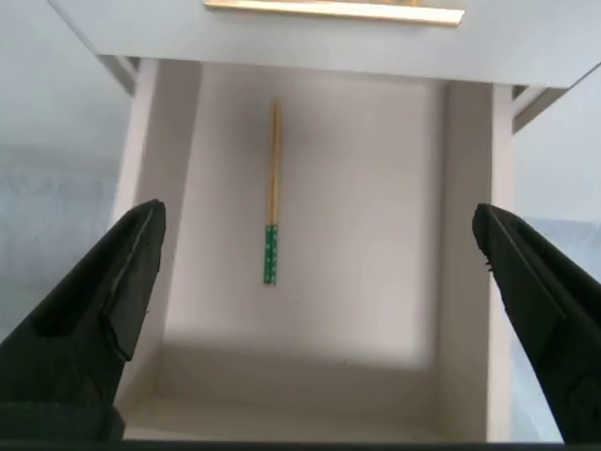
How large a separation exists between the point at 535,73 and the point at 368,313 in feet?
0.960

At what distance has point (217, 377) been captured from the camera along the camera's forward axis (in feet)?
1.561

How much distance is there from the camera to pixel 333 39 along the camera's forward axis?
30.8 cm

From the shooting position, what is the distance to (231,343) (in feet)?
1.578

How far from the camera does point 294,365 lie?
0.475 metres

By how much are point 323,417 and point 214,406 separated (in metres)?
0.124

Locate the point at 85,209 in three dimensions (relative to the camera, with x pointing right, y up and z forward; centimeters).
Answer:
(-46.7, 3.4, 87.7)

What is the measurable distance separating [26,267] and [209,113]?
64.8 centimetres

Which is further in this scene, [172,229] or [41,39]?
[172,229]

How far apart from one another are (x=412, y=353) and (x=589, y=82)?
319 mm

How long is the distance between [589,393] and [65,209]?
98.4 centimetres

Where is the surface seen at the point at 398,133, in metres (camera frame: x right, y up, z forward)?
(0.120, 0.113, 0.504)

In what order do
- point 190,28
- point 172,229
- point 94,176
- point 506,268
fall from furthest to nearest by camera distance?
point 94,176
point 172,229
point 190,28
point 506,268

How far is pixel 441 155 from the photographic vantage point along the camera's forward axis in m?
0.498

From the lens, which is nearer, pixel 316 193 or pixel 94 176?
pixel 316 193

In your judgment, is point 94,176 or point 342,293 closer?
point 342,293

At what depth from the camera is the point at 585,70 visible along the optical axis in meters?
0.335

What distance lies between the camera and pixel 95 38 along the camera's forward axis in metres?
0.314

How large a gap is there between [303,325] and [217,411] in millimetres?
134

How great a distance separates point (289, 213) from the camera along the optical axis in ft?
1.629

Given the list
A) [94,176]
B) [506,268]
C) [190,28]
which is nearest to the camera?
[506,268]

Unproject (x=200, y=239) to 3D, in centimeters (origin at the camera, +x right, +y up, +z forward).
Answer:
(-12.1, -1.8, 49.6)

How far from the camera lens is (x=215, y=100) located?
1.670 feet
